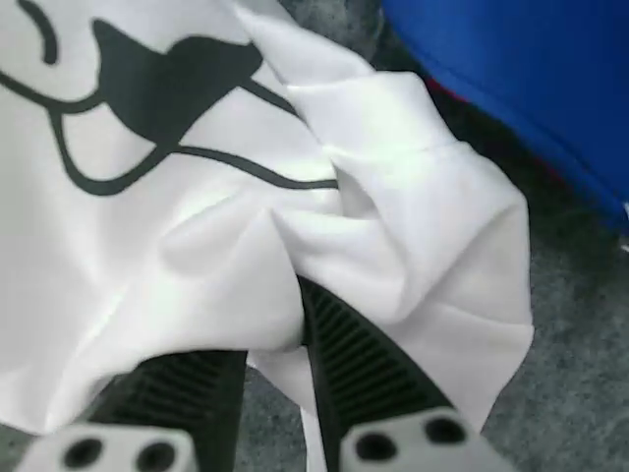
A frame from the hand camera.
Q1. Is pixel (61, 171) less than 20 cm away from where the picture was taken?
1. Yes 2. No
A1. 1.

Q2. is the camera less than 8 cm away from pixel (479, 349)
1. Yes 2. No
A2. 2.

Q3. I need to know which is nearer the camera, pixel (281, 200) or pixel (290, 420).
1. pixel (281, 200) 2. pixel (290, 420)
A3. 1.

Q4. How far does pixel (316, 218) lie from the point of view of this shot?
1. 7.4 cm 2. 11.8 cm
A4. 2.

